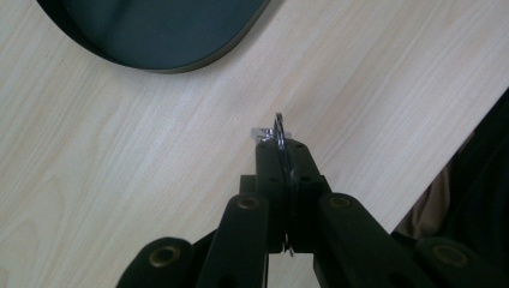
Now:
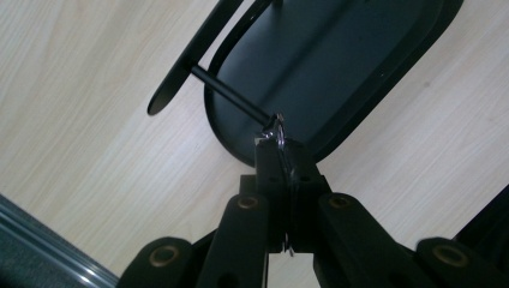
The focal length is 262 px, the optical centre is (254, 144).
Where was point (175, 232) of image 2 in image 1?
[38, 193]
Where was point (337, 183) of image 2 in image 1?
[269, 95]
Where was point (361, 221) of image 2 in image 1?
on the gripper
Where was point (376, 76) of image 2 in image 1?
out of view
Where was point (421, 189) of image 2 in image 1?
[394, 96]
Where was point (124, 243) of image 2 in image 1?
out of view
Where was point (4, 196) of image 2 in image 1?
out of view
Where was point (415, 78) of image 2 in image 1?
out of view
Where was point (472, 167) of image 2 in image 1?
[463, 57]
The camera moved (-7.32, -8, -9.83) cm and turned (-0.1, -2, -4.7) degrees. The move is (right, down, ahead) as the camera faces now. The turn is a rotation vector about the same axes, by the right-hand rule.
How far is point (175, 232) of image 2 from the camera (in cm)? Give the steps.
In image 1: (38, 193)
Lens distortion: small
With the camera's turn undone = (38, 193) rotated by (0.1, 2, 4.7) degrees = (50, 174)
Parallax in x = 50 − 175 = -125 px
Pixels from centre = 50 − 254 = -204 px
Depth = (focal length × move right − pixels from centre × move ahead) ÷ parallax = (262 × (-7.32) − (-204) × (-9.83)) ÷ (-125) = (-1917.84 − 2005.32) ÷ (-125) = -3923.16 ÷ (-125) = 31.4 cm
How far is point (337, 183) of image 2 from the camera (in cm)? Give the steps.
In image 1: (269, 95)
Lens distortion: small
With the camera's turn undone = (269, 95) rotated by (0.1, 2, 4.7) degrees = (282, 96)
Parallax in y = 96 − 183 = -87 px
Pixels from centre = 96 − 144 = -48 px
Depth = (focal length × move down − pixels from centre × move ahead) ÷ parallax = (262 × (-8) − (-48) × (-9.83)) ÷ (-87) = (-2096 − 471.84) ÷ (-87) = -2567.84 ÷ (-87) = 29.5 cm
